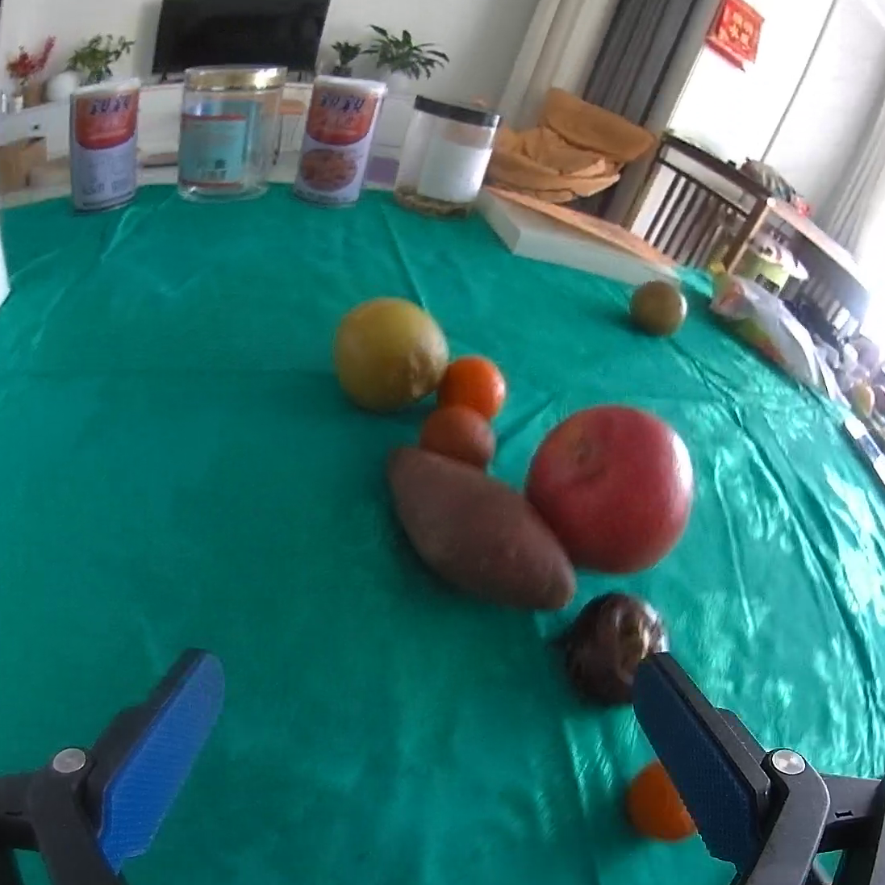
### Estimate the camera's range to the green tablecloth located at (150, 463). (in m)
0.182 m

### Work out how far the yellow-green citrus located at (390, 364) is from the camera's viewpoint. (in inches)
7.9 in

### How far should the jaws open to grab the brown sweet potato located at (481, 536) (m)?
0.039 m

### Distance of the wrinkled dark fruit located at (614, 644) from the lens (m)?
0.161 m

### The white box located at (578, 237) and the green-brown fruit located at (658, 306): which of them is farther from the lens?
the white box

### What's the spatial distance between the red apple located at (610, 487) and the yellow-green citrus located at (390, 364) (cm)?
10.2 cm

